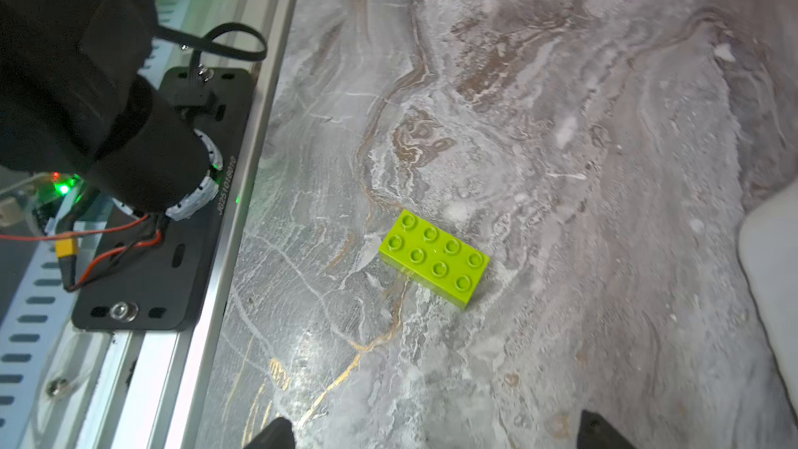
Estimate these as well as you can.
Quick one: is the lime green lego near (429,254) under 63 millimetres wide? yes
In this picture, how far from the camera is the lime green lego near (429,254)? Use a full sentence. The camera sees the lime green lego near (429,254) at a depth of 195 millimetres.
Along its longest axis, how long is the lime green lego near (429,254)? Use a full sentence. In real life, the lime green lego near (429,254) is about 62 millimetres long.
